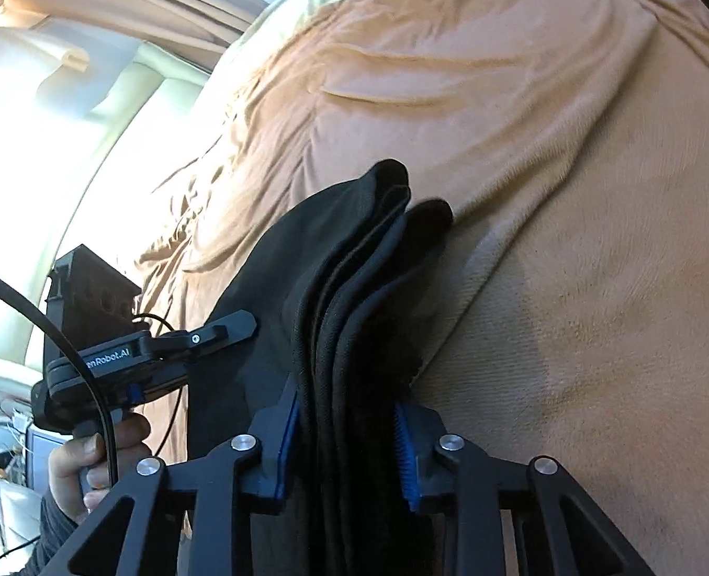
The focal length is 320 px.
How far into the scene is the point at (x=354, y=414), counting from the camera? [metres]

0.094 m.

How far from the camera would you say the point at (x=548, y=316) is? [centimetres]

10.4 cm.

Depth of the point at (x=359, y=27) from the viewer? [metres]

0.309 m.

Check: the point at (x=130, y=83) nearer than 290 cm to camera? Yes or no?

Yes.

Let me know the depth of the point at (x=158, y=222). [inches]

29.7 in.

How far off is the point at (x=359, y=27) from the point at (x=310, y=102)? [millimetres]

120 mm.

